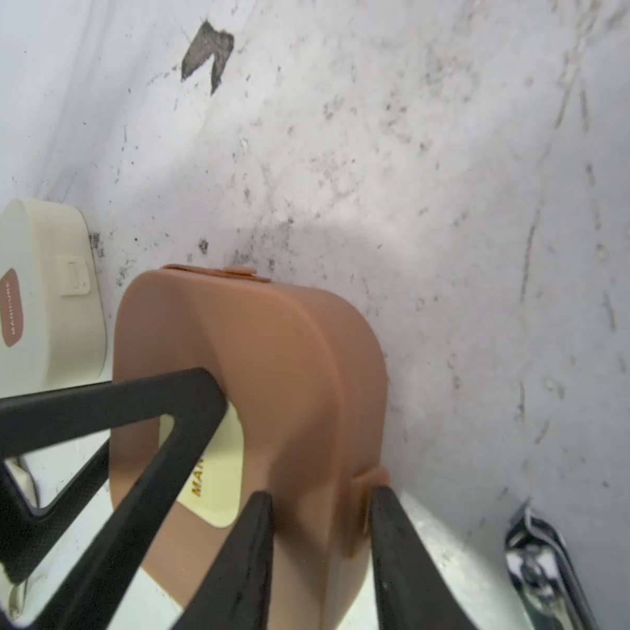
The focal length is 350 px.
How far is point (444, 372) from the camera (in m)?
0.095
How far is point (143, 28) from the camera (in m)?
0.165
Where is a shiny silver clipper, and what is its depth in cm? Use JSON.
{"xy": [541, 556], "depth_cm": 7.7}
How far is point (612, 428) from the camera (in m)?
0.075
